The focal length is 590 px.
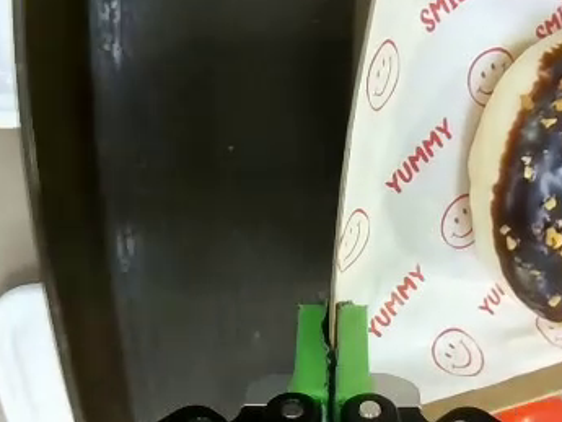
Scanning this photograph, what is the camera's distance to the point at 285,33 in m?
0.176

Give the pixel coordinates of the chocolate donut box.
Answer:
[540,176]

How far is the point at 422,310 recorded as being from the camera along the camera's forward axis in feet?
0.542

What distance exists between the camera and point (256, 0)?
170mm

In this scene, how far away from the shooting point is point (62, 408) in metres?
0.411

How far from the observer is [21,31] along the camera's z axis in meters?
0.129

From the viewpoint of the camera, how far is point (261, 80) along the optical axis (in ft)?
0.585

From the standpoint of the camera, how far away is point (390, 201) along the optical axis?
0.154 m

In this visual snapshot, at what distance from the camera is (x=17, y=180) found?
1.172 feet
